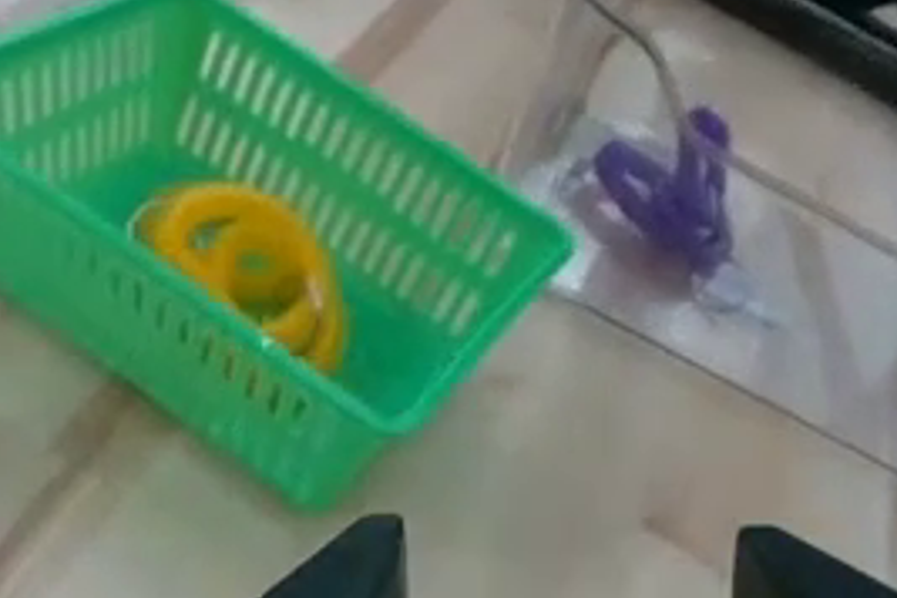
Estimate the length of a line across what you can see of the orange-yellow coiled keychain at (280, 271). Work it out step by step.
Real size ~ 6.2 cm
Edge pixels: (171, 193), (345, 318)
Apparent size = sqrt((345 - 171)**2 + (318 - 193)**2) = 214 px
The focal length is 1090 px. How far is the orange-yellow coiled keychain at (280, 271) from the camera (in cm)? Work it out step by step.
Depth = focal length * real size / apparent size = 1090 * 6.2 / 214 = 31.6 cm
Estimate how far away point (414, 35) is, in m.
0.50
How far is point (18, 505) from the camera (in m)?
0.27
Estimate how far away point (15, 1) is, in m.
0.40
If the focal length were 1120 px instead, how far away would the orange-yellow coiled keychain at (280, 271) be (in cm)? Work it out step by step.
Depth = focal length * real size / apparent size = 1120 * 6.2 / 214 = 32.4 cm
